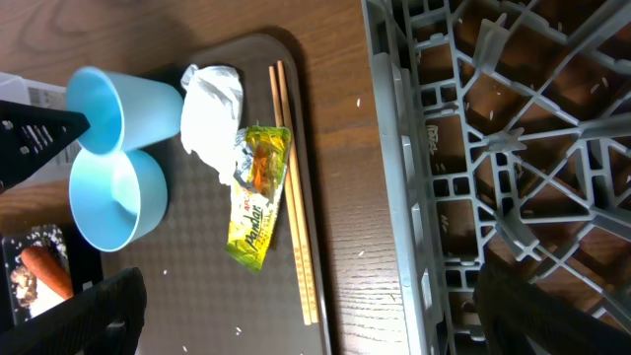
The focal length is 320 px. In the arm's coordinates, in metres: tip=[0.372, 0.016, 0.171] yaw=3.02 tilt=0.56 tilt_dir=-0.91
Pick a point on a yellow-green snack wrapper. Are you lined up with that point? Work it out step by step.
Yellow-green snack wrapper: pixel (263, 143)
Where the gripper would land: (402, 212)
Gap right in the picture ≈ -0.102 m
Gap up in the picture ≈ 0.054 m
Picture right, in the arm's axes = (cos(yaw), sin(yaw)) = (cos(3.02), sin(3.02)) = (-0.993, 0.121)
Picture up, in the arm's axes = (-sin(yaw), cos(yaw)) = (-0.121, -0.993)
Move = gap right · picture right + gap up · picture up = -0.102 · (-0.993, 0.121) + 0.054 · (-0.121, -0.993) = (0.095, -0.066) m
Target = tip + move = (0.372, 0.016) + (0.095, -0.066) = (0.467, -0.050) m
Length of the move = √(0.095² + (-0.066)²) = 0.116 m
Lined up (within 0.02 m)? 0.116 ≥ 0.02, so no
